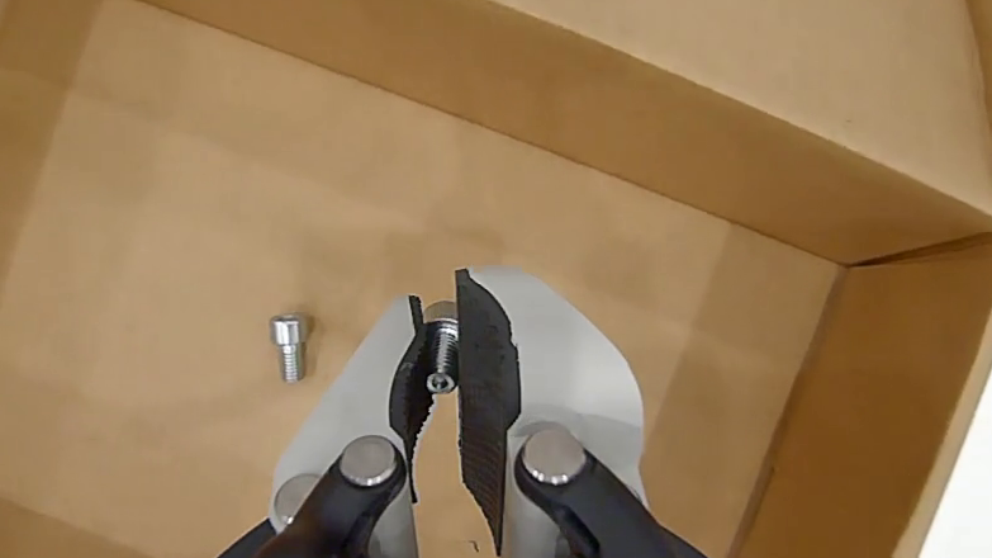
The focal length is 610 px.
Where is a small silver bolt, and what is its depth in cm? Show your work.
Pixel: (290, 331)
Edge pixels: (290, 313), (290, 382)
Size in pixels = 382 − 313 = 69 px
Physical size ≈ 2.4 cm
Distance from the camera = focal length × physical size / size in pixels = 610 × 2.4 / 69 = 21.2 cm
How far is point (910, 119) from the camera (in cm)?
14.4
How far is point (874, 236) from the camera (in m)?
0.171
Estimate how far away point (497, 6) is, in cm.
13.6
